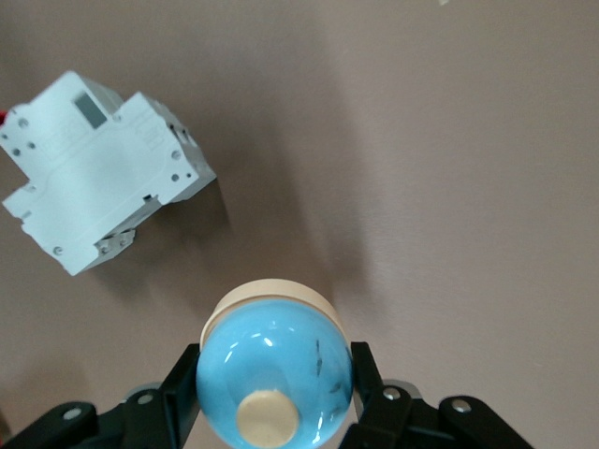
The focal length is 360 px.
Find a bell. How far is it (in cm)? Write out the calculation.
Pixel: (272, 371)
Edge pixels: (197, 363), (351, 363)
Size in the image = 351 - 197 = 154 px
Real size ≈ 5.4 cm
Distance from the camera = focal length · real size / size in the image = 360 · 5.4 / 154 = 12.6 cm
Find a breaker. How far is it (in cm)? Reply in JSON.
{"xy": [97, 167], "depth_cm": 15.1}
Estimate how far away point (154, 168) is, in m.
0.151
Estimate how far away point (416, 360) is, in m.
0.201
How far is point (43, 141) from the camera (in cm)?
14.9
